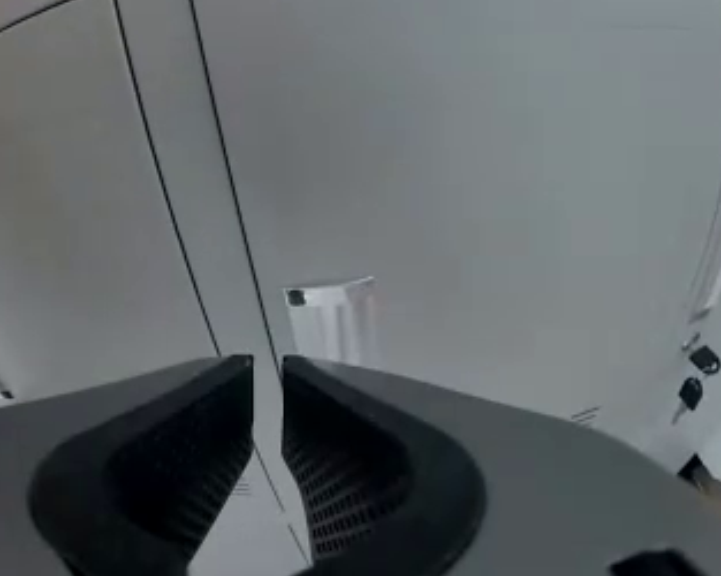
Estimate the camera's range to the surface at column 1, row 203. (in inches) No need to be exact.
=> 5 inches
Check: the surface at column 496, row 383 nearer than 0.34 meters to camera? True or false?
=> True
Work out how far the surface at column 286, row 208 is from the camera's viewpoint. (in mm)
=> 143 millimeters
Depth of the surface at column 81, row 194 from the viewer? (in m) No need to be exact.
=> 0.12 meters
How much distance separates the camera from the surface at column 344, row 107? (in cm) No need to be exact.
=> 12 centimeters
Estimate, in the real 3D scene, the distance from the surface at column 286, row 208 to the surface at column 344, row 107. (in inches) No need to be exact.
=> 2 inches
